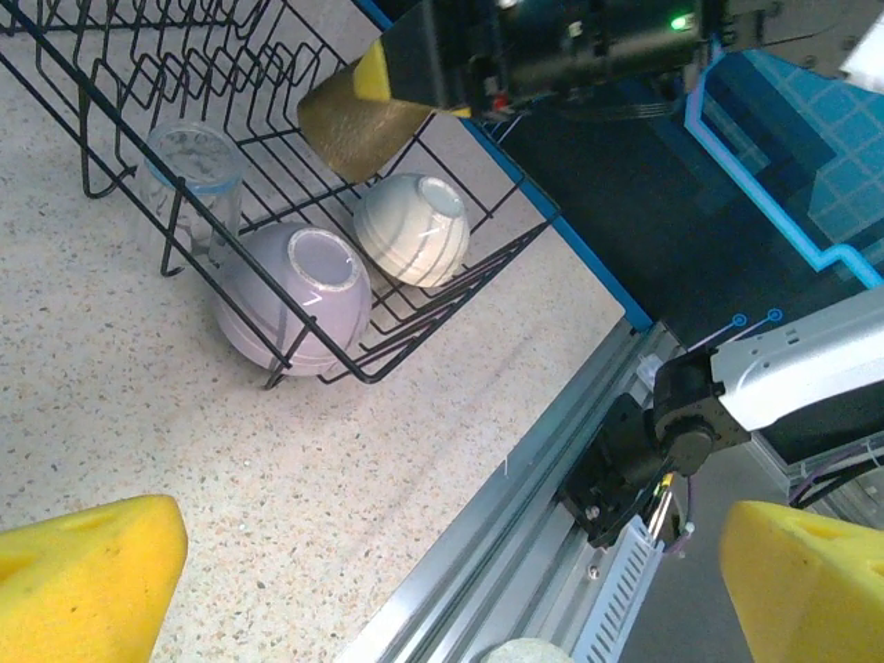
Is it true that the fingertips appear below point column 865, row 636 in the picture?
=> No.
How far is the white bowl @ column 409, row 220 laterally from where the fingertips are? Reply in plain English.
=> Maybe 3.6 cm to the left.
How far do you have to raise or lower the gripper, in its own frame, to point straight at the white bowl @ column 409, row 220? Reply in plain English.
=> Shift 5.3 cm down.
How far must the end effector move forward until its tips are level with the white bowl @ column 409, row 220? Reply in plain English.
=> Around 38.9 cm to go.
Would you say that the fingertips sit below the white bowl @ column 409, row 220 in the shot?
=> Yes.
